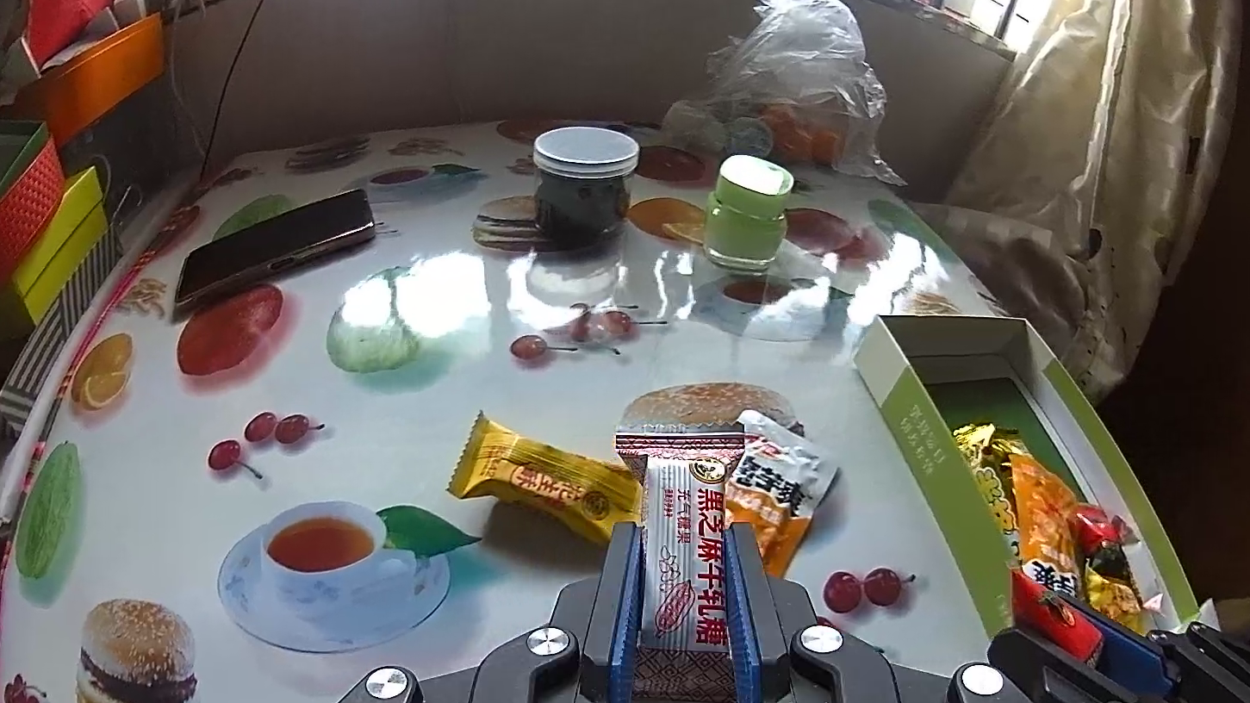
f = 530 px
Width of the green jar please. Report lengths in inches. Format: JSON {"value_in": 2.0}
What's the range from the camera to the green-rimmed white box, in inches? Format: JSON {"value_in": 12.0}
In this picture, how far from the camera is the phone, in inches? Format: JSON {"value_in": 11.4}
